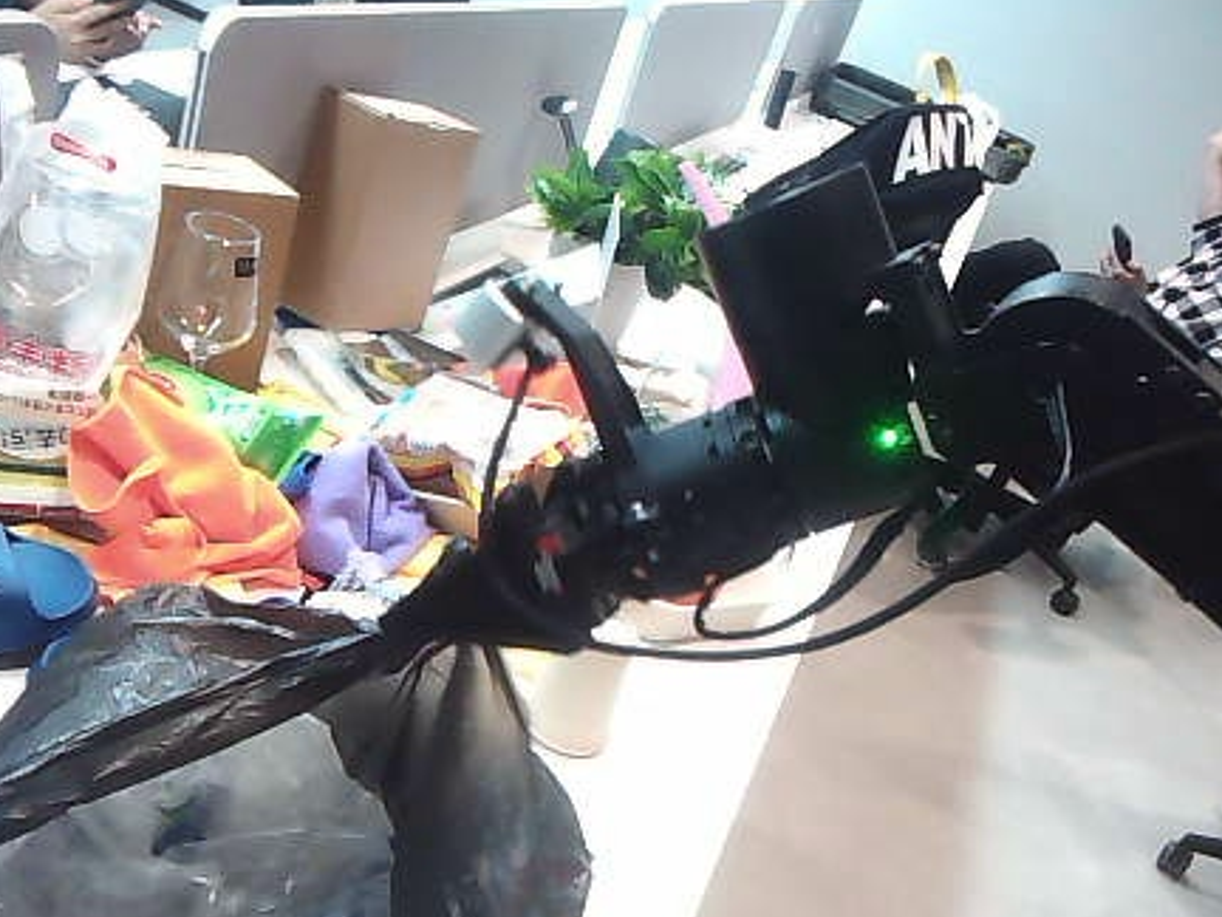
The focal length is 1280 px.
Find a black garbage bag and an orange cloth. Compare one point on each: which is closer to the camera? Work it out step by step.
Black garbage bag: pixel (281, 853), depth ≈ 57.3 cm
Orange cloth: pixel (156, 476), depth ≈ 94.4 cm
Compare the depths: 57.3 < 94.4
Closer: black garbage bag
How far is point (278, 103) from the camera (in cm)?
127.6
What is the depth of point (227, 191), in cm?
107.2
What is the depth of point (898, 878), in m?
2.196
